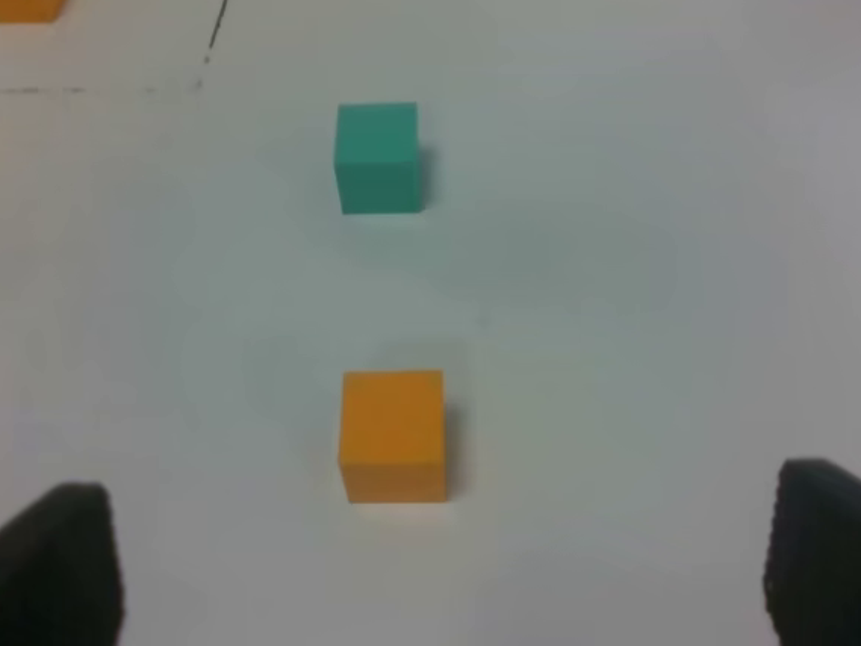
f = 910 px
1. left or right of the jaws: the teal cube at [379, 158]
Left.
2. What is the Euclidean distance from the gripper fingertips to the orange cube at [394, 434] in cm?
23.1 centimetres.
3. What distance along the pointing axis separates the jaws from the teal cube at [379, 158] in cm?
33.3 centimetres.
